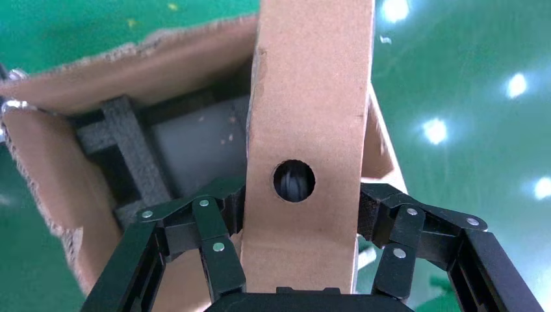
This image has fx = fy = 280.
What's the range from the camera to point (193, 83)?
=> 53.1 centimetres
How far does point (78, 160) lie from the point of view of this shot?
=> 42.2 centimetres
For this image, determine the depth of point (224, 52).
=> 42.8 centimetres
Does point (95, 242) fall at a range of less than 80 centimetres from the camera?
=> yep
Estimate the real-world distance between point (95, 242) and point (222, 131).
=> 30.0 centimetres
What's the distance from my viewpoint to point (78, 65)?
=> 29.4 centimetres
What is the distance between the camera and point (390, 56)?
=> 66.9 centimetres
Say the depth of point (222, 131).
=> 59.1 centimetres
